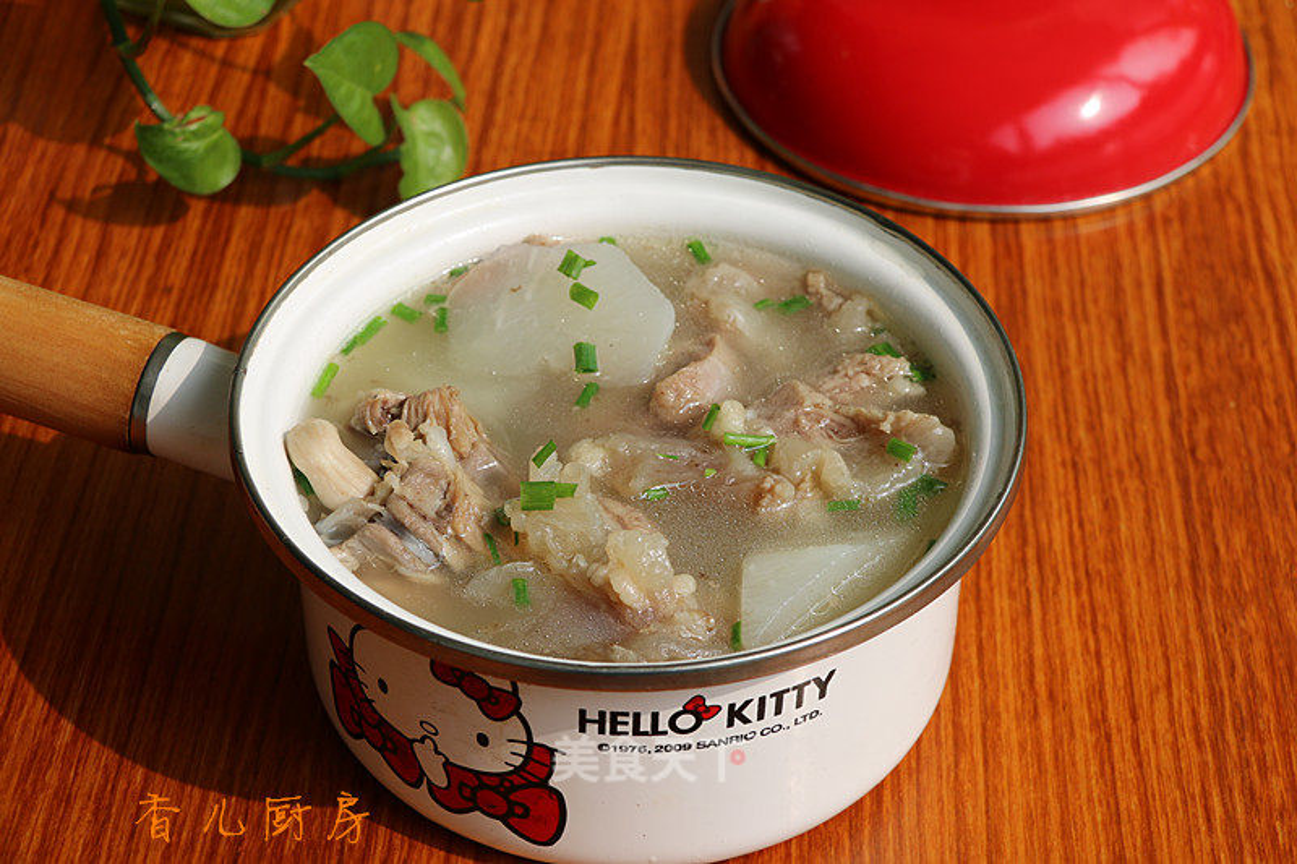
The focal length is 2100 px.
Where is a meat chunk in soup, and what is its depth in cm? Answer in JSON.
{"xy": [696, 384], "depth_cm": 49.8}
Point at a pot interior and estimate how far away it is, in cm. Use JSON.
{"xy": [621, 211], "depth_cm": 53.1}
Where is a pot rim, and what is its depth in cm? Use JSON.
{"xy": [672, 668], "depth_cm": 41.5}
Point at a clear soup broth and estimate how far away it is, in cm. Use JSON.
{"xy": [633, 449], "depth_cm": 48.5}
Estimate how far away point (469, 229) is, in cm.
52.2
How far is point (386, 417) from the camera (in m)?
0.486
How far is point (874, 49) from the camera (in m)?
0.662
